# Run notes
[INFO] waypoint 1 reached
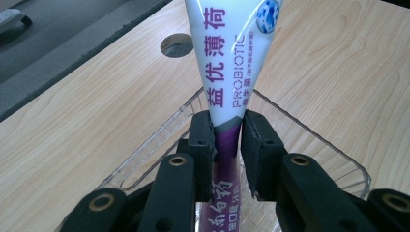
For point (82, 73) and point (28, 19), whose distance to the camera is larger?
point (28, 19)

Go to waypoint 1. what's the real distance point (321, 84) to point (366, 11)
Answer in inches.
6.2 in

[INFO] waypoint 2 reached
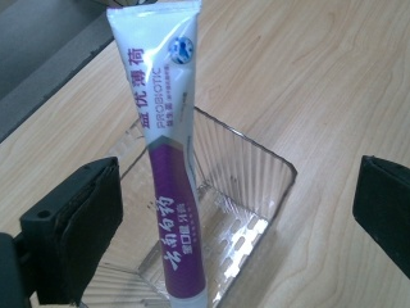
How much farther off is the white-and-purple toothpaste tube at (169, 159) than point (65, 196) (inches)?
3.0 in

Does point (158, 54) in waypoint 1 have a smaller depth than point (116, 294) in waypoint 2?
no

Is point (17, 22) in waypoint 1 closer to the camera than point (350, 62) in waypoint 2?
no

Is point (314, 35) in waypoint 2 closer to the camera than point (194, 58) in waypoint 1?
no

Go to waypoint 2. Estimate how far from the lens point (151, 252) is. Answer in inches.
9.3 in

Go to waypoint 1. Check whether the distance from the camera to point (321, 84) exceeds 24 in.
no

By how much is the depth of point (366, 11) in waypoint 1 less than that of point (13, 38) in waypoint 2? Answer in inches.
49.3 in

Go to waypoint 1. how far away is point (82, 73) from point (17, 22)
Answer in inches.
62.2 in

